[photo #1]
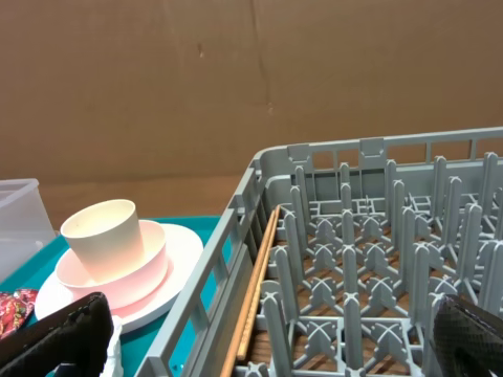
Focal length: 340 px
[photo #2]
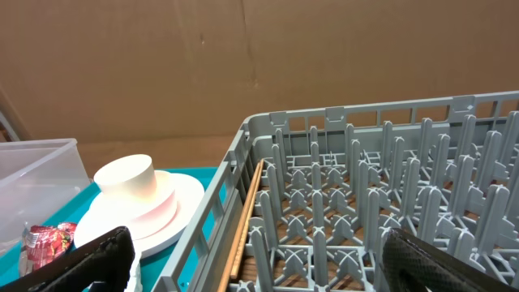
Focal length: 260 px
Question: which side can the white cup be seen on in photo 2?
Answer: Left

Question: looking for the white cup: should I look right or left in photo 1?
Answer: Left

